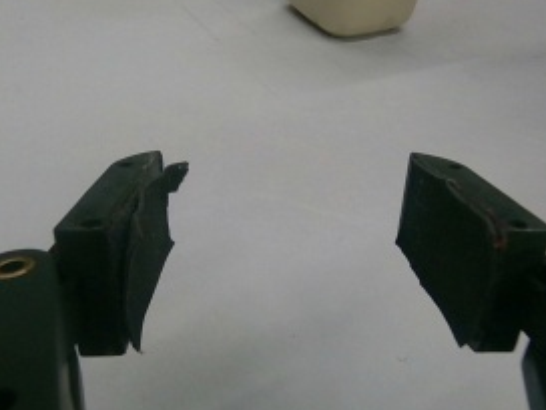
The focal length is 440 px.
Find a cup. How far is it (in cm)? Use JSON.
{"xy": [354, 3], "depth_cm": 29.0}
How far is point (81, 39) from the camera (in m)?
0.279
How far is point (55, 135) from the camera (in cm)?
21.2
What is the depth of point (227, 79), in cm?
26.3
